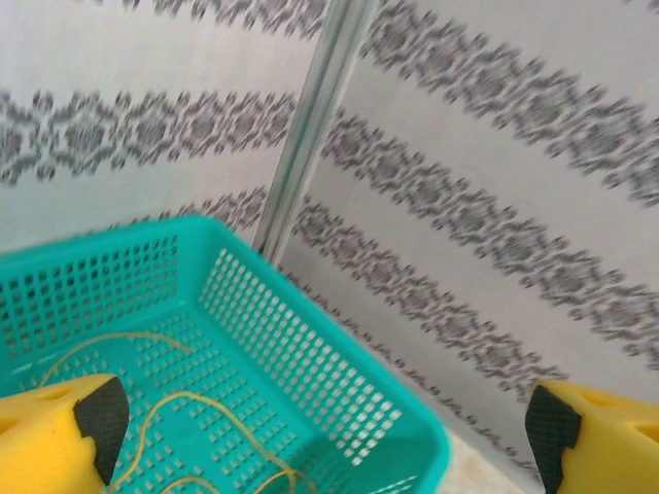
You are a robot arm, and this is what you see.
(1) How far do you reckon the teal perforated plastic basket @ [309, 350] is from the spot at [303, 278] in millimeters? No need to be exact. Tell me briefly.
Solution: ~247 millimetres
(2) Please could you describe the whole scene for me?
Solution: A teal perforated plastic basket with a thin yellowish cord-like strand inside sits in front of pale surfaces decorated with bands of grey ornamental pattern. A light vertical strip runs between the two patterned surfaces. Yellow and black gripper fingers show at the left and right edges.
(3) How far from the camera would you say the spot at [105, 142] is in millimeters? No need to be exact. Tell me briefly.
Solution: Roughly 336 millimetres.
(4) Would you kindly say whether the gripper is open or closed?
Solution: The gripper is open.
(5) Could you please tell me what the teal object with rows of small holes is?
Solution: A plastic basket
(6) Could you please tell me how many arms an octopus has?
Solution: An octopus has eight arms.
